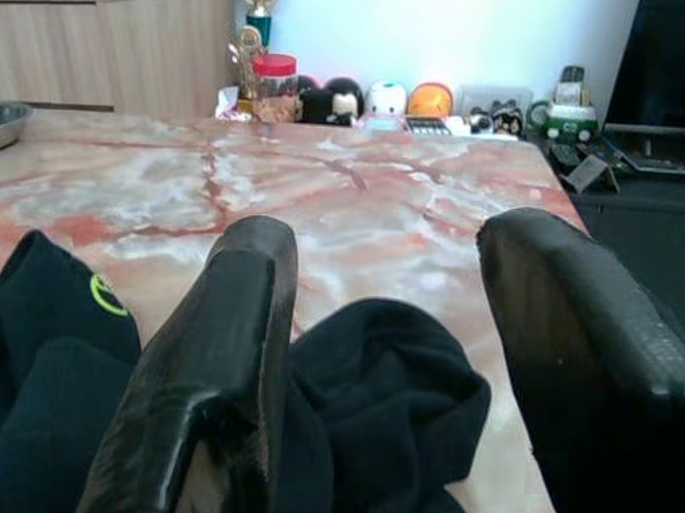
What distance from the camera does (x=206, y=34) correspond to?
115.2cm

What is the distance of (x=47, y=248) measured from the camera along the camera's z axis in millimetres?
229

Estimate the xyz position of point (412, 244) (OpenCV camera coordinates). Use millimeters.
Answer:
(51, -9, 403)

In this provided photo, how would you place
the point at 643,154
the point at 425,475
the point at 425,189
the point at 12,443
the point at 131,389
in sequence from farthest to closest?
the point at 643,154 > the point at 425,189 > the point at 425,475 > the point at 12,443 > the point at 131,389

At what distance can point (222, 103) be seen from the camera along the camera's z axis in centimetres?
109.0

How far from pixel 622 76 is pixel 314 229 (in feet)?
3.32

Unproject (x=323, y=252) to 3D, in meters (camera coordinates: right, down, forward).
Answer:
(-0.014, -0.003, 0.384)

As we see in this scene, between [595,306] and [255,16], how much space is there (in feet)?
4.49

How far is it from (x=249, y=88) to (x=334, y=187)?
833 mm

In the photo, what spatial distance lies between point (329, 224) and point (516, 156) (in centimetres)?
28.3

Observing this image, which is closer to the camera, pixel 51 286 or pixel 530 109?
pixel 51 286

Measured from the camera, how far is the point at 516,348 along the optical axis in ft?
0.29

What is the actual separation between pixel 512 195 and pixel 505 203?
23 mm

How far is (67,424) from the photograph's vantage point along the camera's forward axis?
160 mm

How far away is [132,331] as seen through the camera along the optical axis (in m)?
0.24

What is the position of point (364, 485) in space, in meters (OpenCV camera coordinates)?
(0.007, 0.079, 0.189)

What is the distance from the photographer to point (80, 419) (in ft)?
0.54

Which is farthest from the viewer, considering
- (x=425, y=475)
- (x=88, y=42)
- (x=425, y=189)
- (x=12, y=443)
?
(x=88, y=42)

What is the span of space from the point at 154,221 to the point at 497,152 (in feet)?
1.28

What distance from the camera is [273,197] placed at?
0.48m

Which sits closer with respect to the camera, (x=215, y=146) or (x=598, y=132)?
(x=215, y=146)

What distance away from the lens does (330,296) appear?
33.1 centimetres
